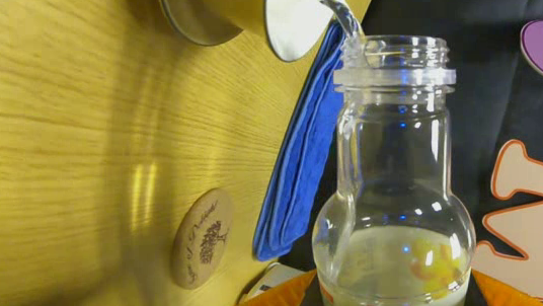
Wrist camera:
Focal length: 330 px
[request] Tell me the distance from the camera to the point at <358, 296>. Use cm.
[reply] 8.7 cm
[request] I want to know how far the point at <358, 287> is from the camera. Use cm.
[reply] 8.7 cm
[request] how far the point at <358, 287> from the point at <177, 236>
Use cm.
[reply] 14.9 cm
[request] Depth reading at the point at <177, 236>? Use cm.
[reply] 20.6 cm
[request] How far does the camera sit from the point at <514, 179>? Use cm.
[reply] 44.0 cm
